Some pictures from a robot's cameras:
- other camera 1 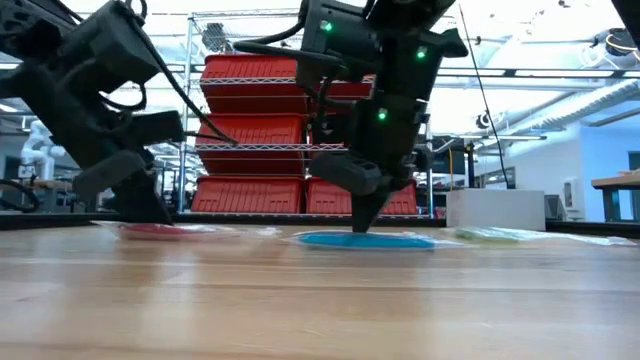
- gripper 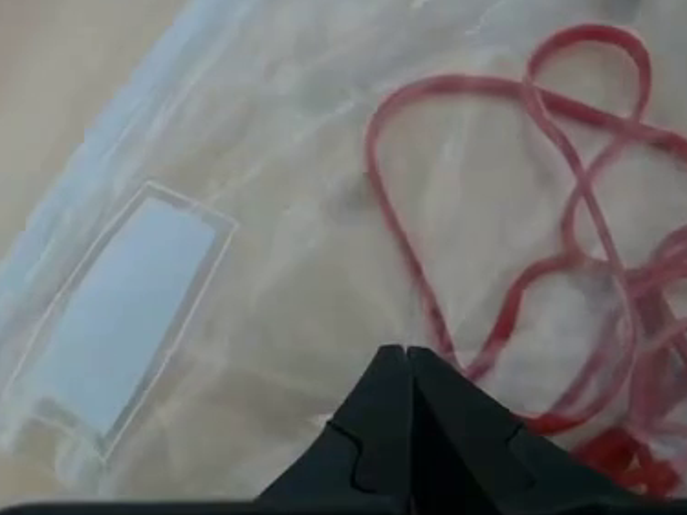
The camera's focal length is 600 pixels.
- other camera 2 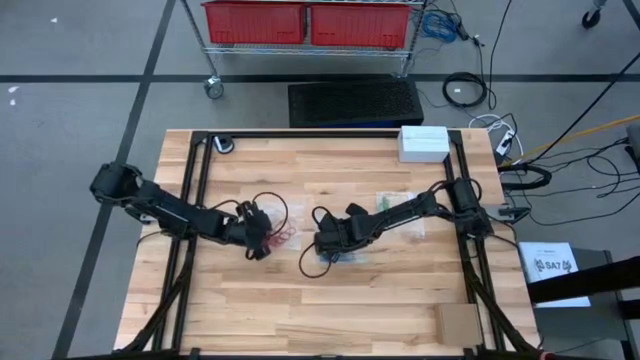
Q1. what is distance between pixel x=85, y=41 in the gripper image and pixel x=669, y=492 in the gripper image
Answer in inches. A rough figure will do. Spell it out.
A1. Six inches

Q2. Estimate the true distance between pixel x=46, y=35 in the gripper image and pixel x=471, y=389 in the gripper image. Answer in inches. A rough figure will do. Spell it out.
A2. Five inches

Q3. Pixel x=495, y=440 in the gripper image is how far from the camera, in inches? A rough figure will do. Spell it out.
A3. Three inches

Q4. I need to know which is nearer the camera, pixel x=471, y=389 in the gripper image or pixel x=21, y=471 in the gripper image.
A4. Pixel x=471, y=389 in the gripper image

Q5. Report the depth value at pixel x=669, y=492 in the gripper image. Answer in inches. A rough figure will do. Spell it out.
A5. Four inches

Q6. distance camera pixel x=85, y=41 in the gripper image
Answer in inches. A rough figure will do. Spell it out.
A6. Five inches

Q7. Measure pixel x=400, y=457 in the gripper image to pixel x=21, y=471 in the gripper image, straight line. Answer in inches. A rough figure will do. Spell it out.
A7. Three inches

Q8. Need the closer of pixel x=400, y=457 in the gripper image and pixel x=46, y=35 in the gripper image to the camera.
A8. Pixel x=400, y=457 in the gripper image

